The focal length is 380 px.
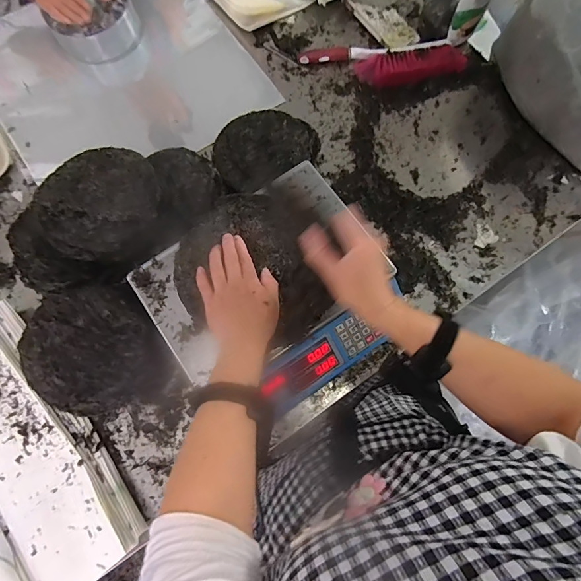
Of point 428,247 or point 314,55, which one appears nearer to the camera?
point 428,247

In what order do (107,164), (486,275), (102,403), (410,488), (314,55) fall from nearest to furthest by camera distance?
1. (410,488)
2. (102,403)
3. (107,164)
4. (486,275)
5. (314,55)

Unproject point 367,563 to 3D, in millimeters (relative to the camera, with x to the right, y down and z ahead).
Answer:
(40, 142, 200)

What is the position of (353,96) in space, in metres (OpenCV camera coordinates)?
(0.145, -0.447, 0.886)

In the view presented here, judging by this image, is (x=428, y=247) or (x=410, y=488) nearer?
(x=410, y=488)

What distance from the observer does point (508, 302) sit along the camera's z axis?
107.0cm

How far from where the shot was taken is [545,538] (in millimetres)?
192

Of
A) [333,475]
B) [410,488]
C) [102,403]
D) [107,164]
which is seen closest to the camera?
[410,488]

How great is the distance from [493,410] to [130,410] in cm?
60.5

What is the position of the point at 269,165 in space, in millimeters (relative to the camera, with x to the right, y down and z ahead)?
(-42, -246, 755)

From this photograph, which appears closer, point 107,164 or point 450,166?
point 107,164

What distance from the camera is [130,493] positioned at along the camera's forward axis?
66.6cm

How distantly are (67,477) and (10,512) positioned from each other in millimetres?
106

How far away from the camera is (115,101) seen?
914 millimetres

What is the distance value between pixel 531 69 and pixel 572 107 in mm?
120

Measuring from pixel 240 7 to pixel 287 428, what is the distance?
37.26 inches

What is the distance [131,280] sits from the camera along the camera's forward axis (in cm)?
57.2

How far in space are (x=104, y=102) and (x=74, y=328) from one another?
0.588 meters

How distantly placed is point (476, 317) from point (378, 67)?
26.43 inches

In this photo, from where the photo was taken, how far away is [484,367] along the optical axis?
0.382 meters

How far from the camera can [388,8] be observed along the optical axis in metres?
0.930

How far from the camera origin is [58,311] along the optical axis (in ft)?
2.009

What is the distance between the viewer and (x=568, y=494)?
0.690ft
